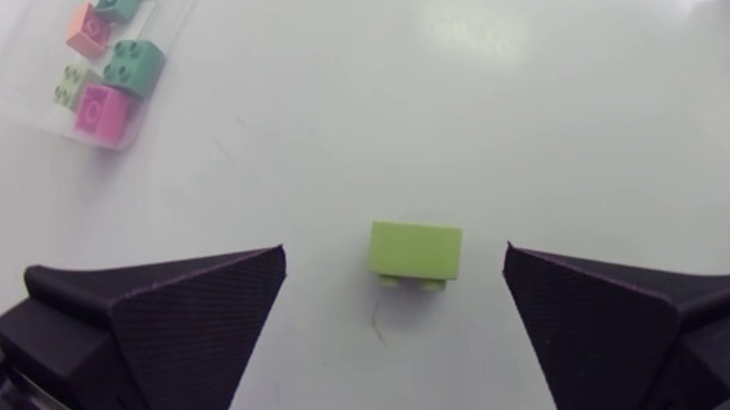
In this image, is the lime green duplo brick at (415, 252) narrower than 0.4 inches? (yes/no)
No.
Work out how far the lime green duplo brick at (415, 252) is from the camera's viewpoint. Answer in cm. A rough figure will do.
I'd estimate 12 centimeters.
